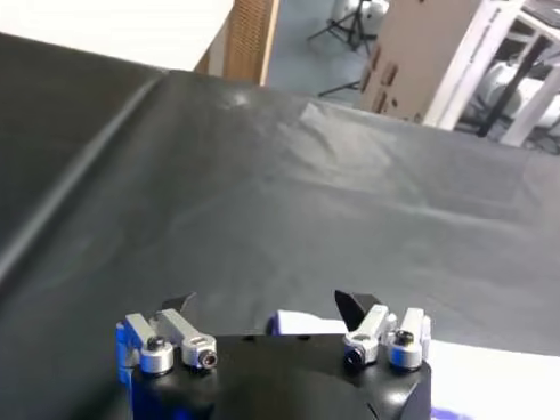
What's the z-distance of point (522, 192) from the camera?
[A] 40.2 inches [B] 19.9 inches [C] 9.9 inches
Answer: [B] 19.9 inches
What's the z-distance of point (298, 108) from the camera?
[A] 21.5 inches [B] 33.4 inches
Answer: [A] 21.5 inches
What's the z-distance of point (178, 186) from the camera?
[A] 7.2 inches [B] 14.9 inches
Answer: [B] 14.9 inches
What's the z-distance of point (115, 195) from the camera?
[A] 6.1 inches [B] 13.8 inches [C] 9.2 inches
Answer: [B] 13.8 inches
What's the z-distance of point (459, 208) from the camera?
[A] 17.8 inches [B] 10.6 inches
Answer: [A] 17.8 inches
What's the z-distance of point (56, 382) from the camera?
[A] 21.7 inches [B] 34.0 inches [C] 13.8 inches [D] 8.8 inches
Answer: [D] 8.8 inches
